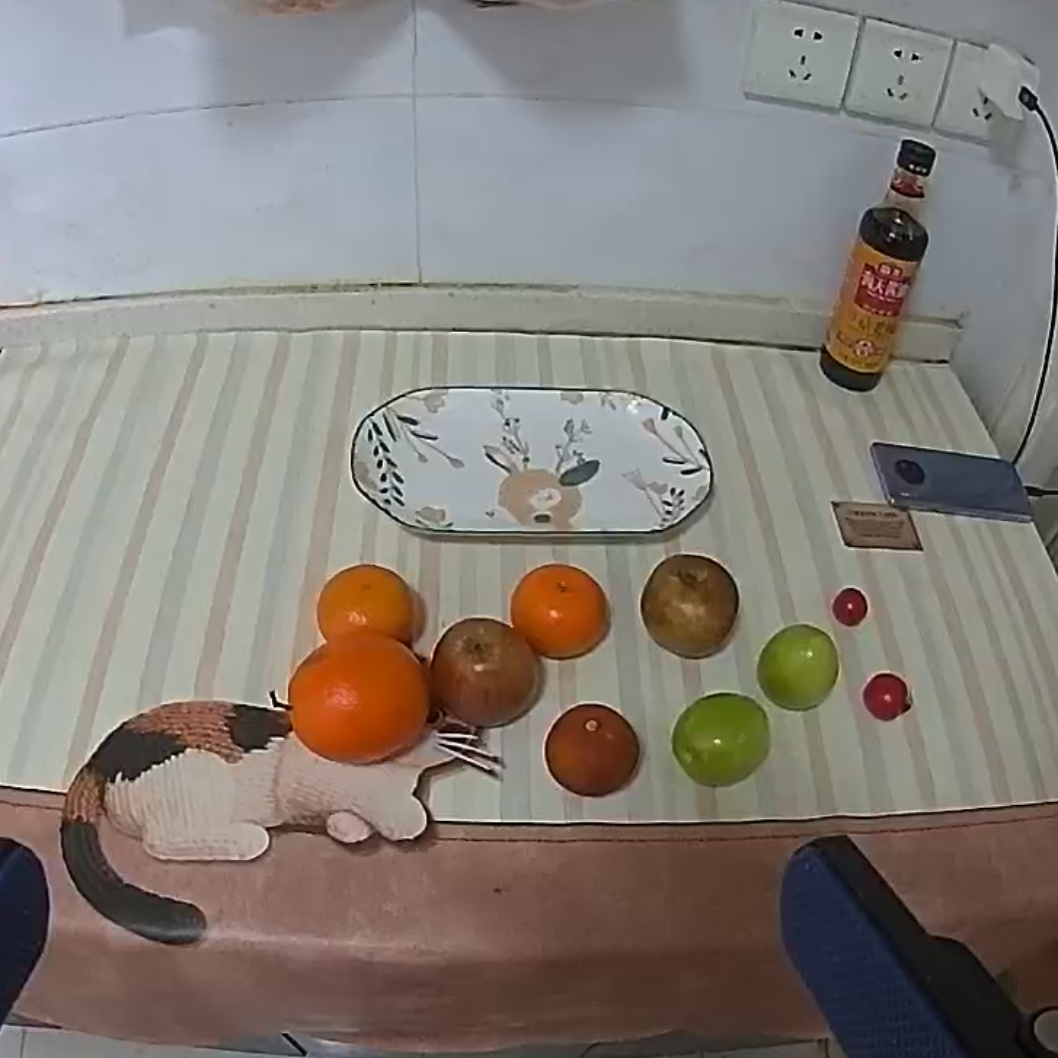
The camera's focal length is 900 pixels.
How wide is the reddish apple @ (486, 670) from the gripper's point of view? Answer in millimetres. No need to be exact. Digits only. 70
What's the range from the camera to the dark round fruit? Answer in millimetres. No need to be exact. Digits only. 497
I need the width of the dark round fruit. Answer in millimetres. No need to be exact. Digits only. 57
distance from the striped cloth @ (144, 524) to the oval plate @ (392, 488)? Answer in millimetres. No need to be exact. Digits only. 193
How long would a straight line from the bottle @ (879, 277) to the brown apple @ (690, 604) be? Answer in millimetres. No need to be exact. Digits only. 371
Length of the oval plate (longest side)? Answer in millimetres. No need to be exact. Digits only. 281
